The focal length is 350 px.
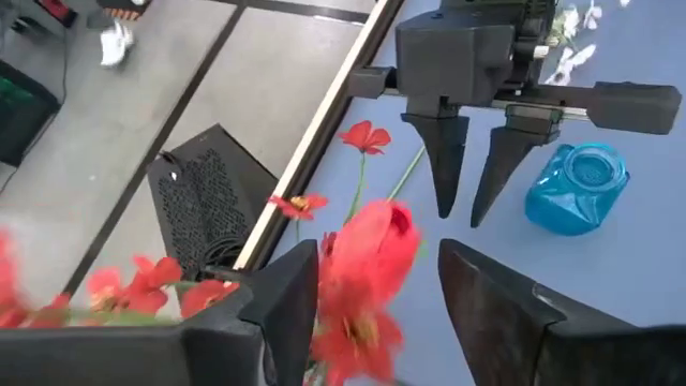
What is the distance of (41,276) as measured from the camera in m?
1.70

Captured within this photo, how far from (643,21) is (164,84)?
2.13m

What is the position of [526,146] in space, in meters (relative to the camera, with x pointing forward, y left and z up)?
(0.196, -0.103, 0.028)

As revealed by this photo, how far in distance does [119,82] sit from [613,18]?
2414mm

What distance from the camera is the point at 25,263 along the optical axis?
175.6 cm

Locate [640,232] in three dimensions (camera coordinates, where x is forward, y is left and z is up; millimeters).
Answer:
(377, -323, -39)

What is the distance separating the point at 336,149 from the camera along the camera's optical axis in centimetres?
51.5

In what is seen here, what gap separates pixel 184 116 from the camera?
1837mm

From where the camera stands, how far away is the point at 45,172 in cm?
196.0

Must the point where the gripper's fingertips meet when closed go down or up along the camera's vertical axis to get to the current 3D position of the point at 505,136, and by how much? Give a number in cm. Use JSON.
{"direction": "up", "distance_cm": 5.4}

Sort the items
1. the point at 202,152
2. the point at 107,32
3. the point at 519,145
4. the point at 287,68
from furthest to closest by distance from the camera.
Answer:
1. the point at 107,32
2. the point at 287,68
3. the point at 202,152
4. the point at 519,145

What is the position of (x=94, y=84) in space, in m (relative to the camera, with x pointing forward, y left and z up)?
(2.137, 1.566, 0.699)

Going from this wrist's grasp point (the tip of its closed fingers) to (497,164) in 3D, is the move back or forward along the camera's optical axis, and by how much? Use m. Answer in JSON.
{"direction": "forward", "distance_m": 0.101}

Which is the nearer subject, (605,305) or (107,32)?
(605,305)

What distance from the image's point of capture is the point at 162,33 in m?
2.15

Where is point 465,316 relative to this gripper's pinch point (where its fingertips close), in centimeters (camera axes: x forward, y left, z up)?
(-2.3, -2.0, -1.1)

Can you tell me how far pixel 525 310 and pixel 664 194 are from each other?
0.46m

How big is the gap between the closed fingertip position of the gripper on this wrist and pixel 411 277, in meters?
0.33

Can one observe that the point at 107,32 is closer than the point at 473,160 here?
No

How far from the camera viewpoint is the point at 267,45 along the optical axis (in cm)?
186.5

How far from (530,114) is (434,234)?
0.26m

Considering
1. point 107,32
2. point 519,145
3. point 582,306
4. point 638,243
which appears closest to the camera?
point 582,306

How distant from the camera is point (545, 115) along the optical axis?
18.8cm

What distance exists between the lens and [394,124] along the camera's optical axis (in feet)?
1.66

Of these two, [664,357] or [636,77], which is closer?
[664,357]

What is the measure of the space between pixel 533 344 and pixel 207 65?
2.18 m

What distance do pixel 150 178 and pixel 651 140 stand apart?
1.05 metres
